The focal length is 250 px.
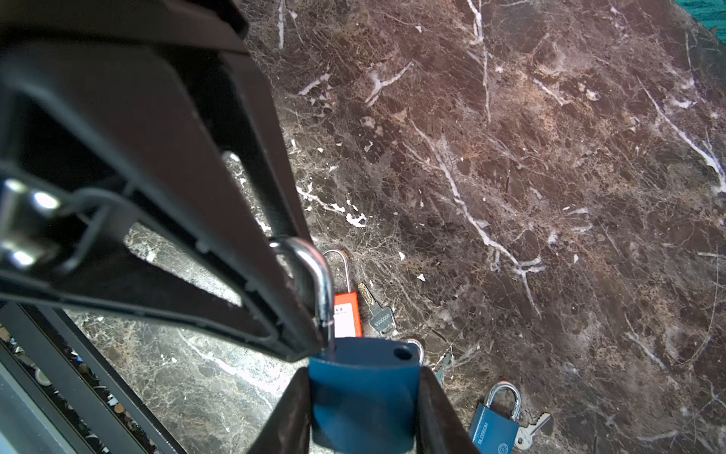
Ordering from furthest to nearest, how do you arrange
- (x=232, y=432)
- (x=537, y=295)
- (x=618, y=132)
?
(x=618, y=132)
(x=537, y=295)
(x=232, y=432)

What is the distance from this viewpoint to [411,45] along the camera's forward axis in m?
0.286

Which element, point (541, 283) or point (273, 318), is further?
point (541, 283)

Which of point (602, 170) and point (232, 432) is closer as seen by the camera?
point (232, 432)

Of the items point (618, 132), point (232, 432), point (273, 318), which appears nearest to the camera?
point (273, 318)

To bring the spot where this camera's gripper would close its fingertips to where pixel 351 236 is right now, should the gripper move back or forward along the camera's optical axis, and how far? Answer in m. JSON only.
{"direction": "forward", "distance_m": 0.162}

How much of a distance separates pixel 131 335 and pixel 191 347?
5.7 cm

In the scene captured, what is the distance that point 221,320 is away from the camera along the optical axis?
7.4 cm

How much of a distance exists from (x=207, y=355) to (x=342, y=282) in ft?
0.460

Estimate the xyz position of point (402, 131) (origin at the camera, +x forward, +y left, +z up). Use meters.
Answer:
(0.273, -0.046, 0.104)

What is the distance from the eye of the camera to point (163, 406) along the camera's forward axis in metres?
0.230

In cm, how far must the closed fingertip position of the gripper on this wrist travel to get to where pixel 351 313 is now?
13.4

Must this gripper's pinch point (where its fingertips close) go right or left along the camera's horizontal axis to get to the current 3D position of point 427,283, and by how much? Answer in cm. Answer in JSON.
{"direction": "right", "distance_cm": 6.9}

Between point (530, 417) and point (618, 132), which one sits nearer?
point (530, 417)

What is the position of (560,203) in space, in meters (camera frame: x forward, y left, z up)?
(0.271, -0.214, 0.032)

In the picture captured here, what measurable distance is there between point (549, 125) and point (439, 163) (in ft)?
0.437

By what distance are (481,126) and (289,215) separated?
273 millimetres

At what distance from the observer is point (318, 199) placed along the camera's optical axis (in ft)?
0.852

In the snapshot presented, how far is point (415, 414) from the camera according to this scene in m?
0.078

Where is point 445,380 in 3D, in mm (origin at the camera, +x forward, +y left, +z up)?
(244, -82, -130)

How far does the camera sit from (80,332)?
23.4 cm

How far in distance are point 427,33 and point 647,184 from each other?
0.288m

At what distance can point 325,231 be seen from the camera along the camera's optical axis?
0.840 ft

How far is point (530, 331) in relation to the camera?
0.829 ft

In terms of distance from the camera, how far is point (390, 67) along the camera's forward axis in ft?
0.923

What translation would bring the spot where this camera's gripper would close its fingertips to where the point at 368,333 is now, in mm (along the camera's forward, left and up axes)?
(152, -10, -38)

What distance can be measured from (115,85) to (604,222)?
1.237 ft
